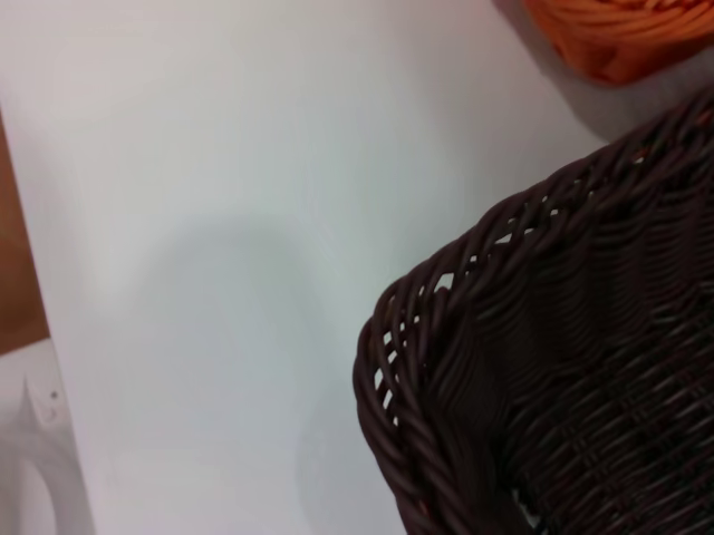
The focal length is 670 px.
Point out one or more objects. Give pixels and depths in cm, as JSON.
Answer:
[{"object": "orange basket", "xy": [625, 33], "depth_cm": 21.1}]

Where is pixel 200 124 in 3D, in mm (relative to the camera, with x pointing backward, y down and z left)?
(-298, -64, 72)

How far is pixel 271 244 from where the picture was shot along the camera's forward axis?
0.282 meters

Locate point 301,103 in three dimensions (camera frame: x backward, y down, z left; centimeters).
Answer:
(-29.7, -7.3, 2.8)

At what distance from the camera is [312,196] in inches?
11.27

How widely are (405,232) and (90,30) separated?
17.4 centimetres

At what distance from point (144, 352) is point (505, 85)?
0.188m

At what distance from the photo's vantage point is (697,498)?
229mm

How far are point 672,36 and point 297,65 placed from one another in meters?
0.156

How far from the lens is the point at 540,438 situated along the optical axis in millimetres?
237

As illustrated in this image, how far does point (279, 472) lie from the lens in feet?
0.852

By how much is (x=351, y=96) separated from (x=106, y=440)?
17.4cm

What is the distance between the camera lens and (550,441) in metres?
0.237

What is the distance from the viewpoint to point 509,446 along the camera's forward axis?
0.238 metres

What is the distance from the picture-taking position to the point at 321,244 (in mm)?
281
